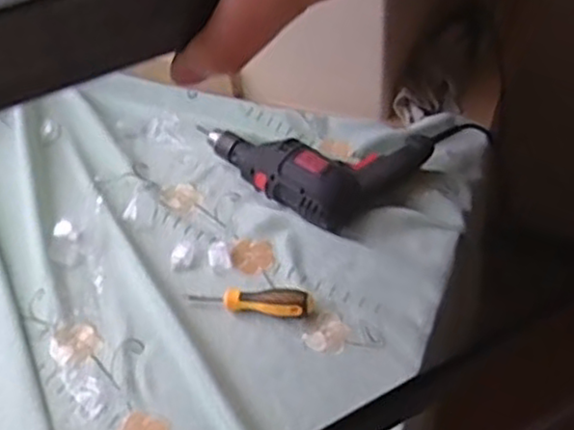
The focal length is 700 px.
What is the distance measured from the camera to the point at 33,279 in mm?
898

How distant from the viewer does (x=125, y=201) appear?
97.3 centimetres

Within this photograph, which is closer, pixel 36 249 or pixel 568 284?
pixel 36 249

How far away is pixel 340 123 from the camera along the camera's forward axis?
3.539 feet

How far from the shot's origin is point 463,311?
106.7 centimetres

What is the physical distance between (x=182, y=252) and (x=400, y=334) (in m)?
0.303

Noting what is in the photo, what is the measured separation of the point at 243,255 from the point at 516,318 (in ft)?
1.748

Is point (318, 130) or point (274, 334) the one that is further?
point (318, 130)

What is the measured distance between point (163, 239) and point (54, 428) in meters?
0.280

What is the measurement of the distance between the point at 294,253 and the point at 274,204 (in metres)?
0.089

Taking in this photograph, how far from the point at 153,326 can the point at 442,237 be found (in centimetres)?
38.6

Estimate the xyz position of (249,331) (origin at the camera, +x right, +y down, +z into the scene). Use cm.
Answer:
(-4.4, 13.6, 81.9)

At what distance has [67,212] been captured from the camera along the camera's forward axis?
968 mm

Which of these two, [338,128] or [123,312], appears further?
[338,128]

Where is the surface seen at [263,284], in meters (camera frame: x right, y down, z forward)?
(-0.029, 0.087, 0.872)

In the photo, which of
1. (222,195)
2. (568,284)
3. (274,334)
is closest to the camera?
(274,334)

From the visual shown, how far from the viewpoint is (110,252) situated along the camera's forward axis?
924 mm

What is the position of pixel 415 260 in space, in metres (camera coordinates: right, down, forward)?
(0.162, 0.058, 0.883)

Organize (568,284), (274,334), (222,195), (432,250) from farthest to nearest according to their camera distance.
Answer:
1. (568,284)
2. (222,195)
3. (432,250)
4. (274,334)

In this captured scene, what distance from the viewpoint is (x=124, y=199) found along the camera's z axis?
3.209ft

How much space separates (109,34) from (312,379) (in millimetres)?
592

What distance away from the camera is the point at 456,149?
39.57 inches

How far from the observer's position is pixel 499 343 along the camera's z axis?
1.046 m
